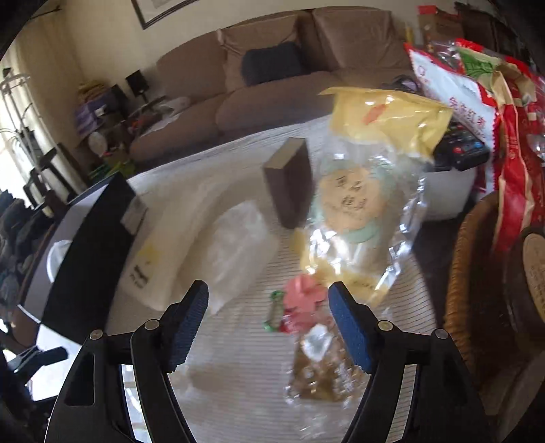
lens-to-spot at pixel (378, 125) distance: 5.9 inches
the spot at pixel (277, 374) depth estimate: 6.2 inches
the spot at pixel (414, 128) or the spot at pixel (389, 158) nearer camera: the spot at pixel (414, 128)
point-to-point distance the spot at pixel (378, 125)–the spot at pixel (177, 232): 10.7 inches
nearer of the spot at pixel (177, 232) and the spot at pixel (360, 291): the spot at pixel (360, 291)
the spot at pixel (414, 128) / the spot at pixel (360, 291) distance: 6.0 inches
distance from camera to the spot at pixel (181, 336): 2.8 inches
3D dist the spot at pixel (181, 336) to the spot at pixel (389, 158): 7.5 inches
